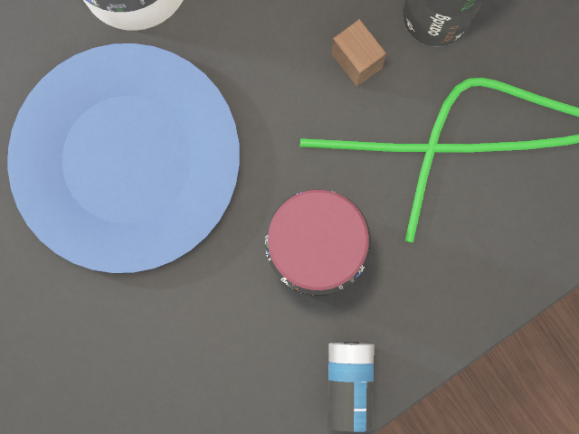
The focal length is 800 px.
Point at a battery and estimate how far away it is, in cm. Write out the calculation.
Position in the image: (350, 387)
Edge pixels: (328, 386), (373, 386)
Size in pixels = 373 - 328 = 45 px
Real size ≈ 3.2 cm
Distance = focal length · real size / size in pixels = 800 · 3.2 / 45 = 56.9 cm
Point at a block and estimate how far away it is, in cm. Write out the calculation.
Position in the image: (358, 52)
Edge pixels: (342, 32), (374, 73)
Size in pixels = √((374 - 342)² + (73 - 32)²) = 52 px
Real size ≈ 4.0 cm
Distance = focal length · real size / size in pixels = 800 · 4.0 / 52 = 61.5 cm
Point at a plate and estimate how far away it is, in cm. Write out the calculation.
Position in the image: (123, 157)
Edge pixels: (8, 158), (239, 158)
Size in pixels = 239 - 8 = 231 px
Real size ≈ 17.6 cm
Distance = focal length · real size / size in pixels = 800 · 17.6 / 231 = 61.0 cm
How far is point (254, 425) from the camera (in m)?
0.60
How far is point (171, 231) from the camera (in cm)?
60.9
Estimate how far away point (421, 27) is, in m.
0.60
